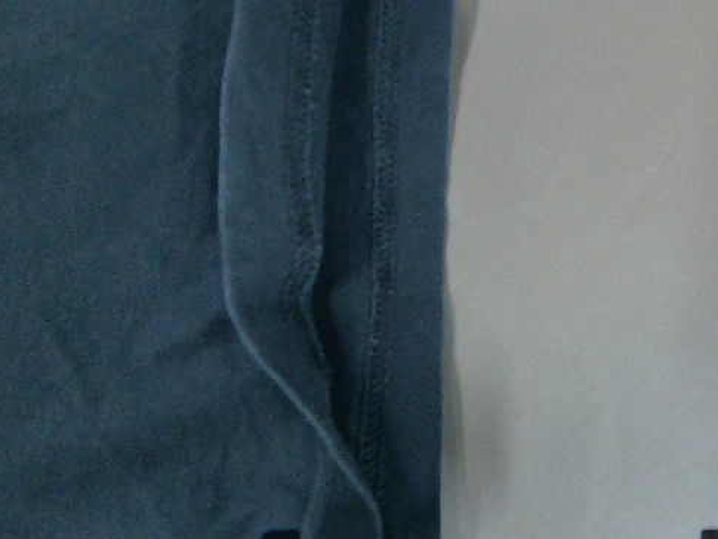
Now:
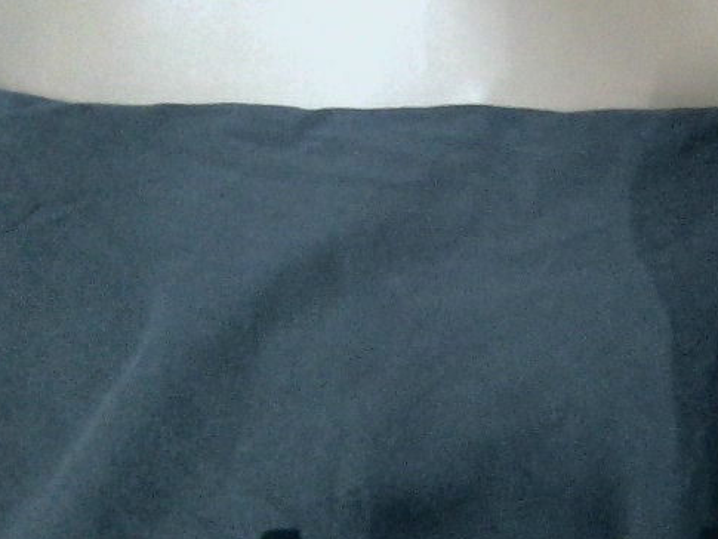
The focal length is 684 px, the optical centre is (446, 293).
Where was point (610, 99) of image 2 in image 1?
out of view
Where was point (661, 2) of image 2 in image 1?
out of view
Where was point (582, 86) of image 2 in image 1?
out of view
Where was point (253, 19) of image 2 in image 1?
out of view
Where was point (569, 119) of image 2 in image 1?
out of view
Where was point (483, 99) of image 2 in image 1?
out of view
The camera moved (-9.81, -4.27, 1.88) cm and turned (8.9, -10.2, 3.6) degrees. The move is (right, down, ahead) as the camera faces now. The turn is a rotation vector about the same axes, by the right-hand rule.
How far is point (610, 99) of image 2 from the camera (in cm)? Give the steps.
Match in image 1: out of view, so can't triangulate
Depth by eye ≈ 24.2 cm
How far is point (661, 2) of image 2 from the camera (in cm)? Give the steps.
Match in image 1: out of view, so can't triangulate
Depth by eye ≈ 25.8 cm
